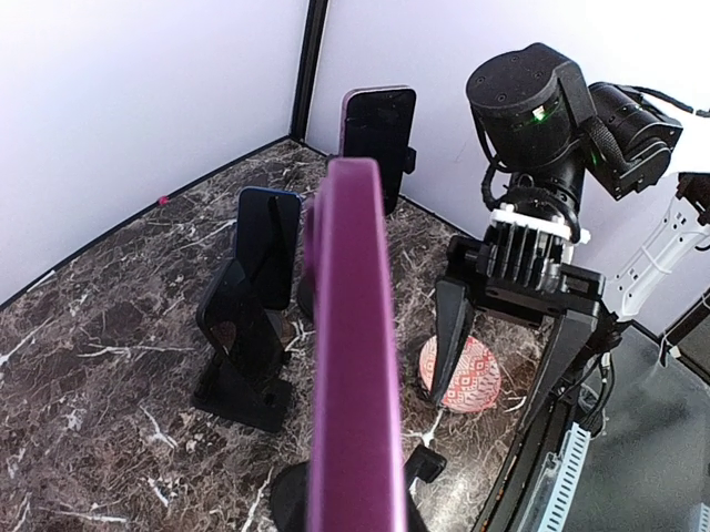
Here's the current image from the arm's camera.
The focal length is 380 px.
[request] is point (201, 279) further away than 1000 mm from cam
[reply] no
[request] What depth does the camera see point (58, 55) at in millimetres? Leave out the unit.
[reply] 355
[request] Point (440, 24) is how far from point (49, 288) in millimetres? Leave out the unit.
[reply] 826
